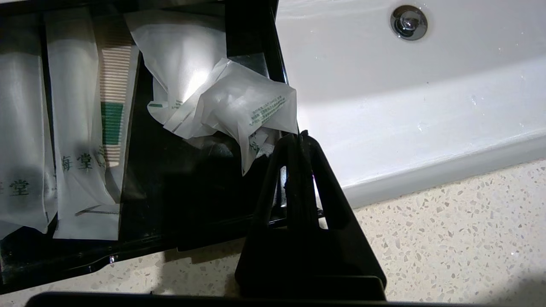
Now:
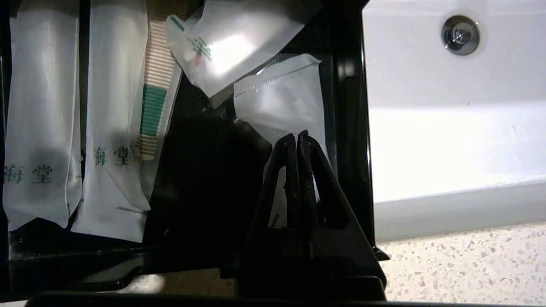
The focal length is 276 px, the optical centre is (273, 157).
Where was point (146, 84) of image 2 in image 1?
[103, 102]
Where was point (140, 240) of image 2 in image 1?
[116, 238]
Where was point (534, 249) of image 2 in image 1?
[486, 198]
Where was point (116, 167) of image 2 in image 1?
[80, 171]
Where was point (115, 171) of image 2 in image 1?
[80, 174]
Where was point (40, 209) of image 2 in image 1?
[20, 217]
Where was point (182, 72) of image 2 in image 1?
[135, 87]
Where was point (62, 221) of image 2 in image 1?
[42, 227]
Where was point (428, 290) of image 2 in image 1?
[392, 250]
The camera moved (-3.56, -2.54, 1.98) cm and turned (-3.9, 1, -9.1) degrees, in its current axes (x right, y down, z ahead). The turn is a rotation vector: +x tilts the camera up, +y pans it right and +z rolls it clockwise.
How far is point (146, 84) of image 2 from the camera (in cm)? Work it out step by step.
In image 1: (103, 102)
Lens distortion: small
Corrected for the turn = (103, 102) rotated by (3.9, -1, 9.1) degrees = (106, 54)
Shift in x = 106 - 146 = -40 px
Pixels from centre = 106 - 273 = -167 px
Depth = (focal length × move right - pixels from centre × move ahead) / shift = (276 × (-3.56) - (-167) × 1.98) / (-40) = (-982.56 - (-330.66)) / (-40) = -651.9 / (-40) = 16.3 cm
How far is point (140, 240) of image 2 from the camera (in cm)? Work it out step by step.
In image 1: (116, 238)
Lens distortion: small
Corrected for the turn = (116, 238) rotated by (3.9, -1, 9.1) degrees = (103, 193)
Shift in y = 193 - 240 = -47 px
Pixels from centre = 193 - 157 = 36 px
Depth = (focal length × move down - pixels from centre × move ahead) / shift = (276 × (-2.54) - 36 × 1.98) / (-47) = (-701.04 - 71.28) / (-47) = -772.32 / (-47) = 16.4 cm
